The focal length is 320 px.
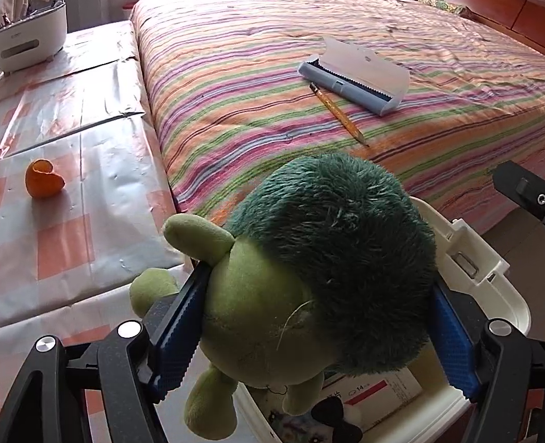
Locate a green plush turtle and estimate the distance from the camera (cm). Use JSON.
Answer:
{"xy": [312, 275], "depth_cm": 9.3}

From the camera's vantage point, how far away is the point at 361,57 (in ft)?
1.295

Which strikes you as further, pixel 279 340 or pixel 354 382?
pixel 354 382

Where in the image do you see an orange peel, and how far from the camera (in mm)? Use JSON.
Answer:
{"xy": [44, 180], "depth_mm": 248}

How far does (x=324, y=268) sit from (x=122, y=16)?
269.9 cm

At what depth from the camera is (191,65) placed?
0.478 meters

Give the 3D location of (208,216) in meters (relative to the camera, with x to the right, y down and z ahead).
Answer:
(-0.060, -0.004, 0.294)

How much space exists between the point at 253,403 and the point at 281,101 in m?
0.341

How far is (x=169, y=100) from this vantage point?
42.9 cm

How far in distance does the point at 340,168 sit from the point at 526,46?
2.054m

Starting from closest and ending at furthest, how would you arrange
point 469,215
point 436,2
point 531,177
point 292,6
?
point 531,177
point 469,215
point 292,6
point 436,2

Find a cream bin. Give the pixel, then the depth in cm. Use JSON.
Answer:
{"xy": [493, 290], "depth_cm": 21.7}

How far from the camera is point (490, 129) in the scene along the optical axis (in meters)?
0.427

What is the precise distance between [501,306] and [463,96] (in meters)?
0.423

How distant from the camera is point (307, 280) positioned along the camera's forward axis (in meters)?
0.094

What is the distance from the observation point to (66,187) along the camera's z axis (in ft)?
0.895

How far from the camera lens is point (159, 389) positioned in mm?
67

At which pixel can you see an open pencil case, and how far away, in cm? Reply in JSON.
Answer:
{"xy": [353, 81], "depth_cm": 40.6}

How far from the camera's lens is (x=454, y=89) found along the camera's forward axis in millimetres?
485

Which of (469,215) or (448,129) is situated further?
(469,215)

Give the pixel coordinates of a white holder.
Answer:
[28,37]

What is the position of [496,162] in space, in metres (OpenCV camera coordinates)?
(0.420, -0.102, 0.484)
